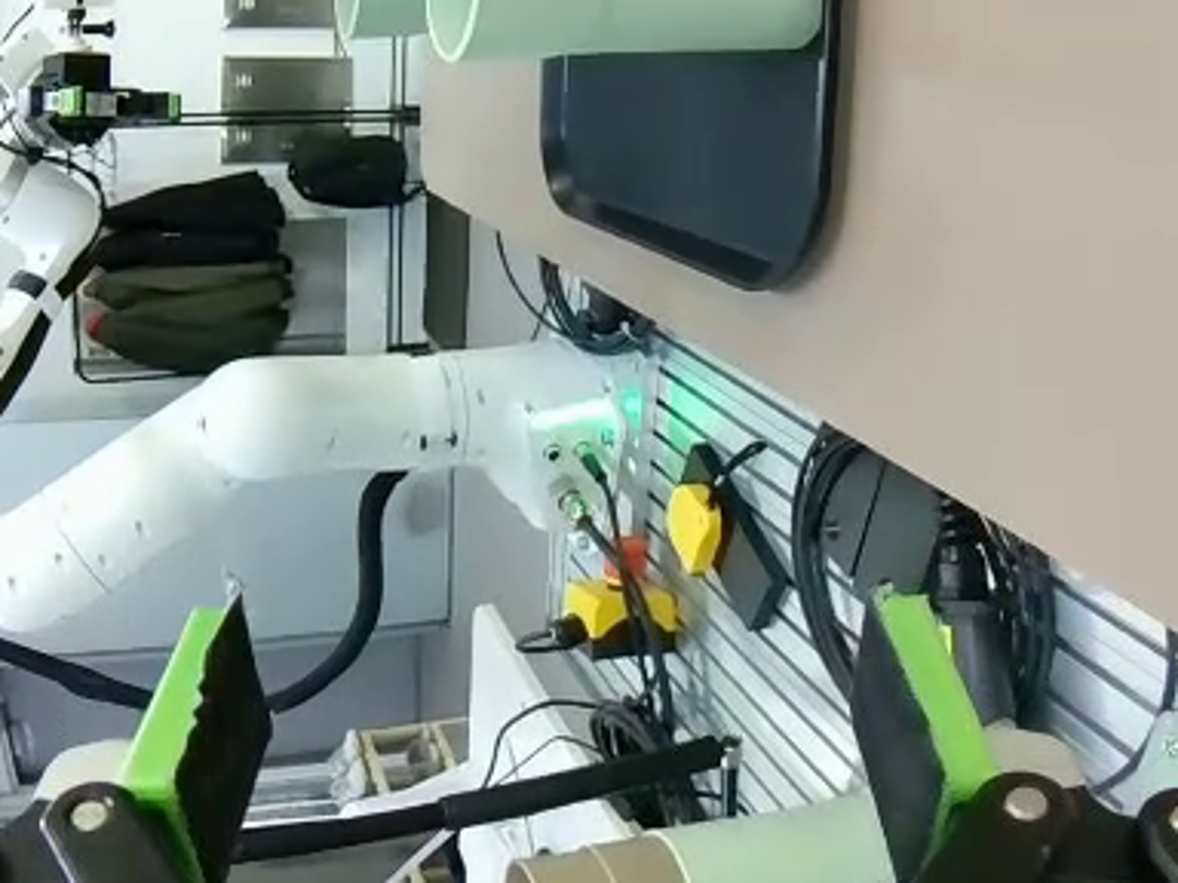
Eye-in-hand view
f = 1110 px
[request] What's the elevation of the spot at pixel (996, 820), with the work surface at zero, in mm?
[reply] Roughly 205 millimetres.
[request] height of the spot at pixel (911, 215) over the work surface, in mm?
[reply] Roughly 0 millimetres.
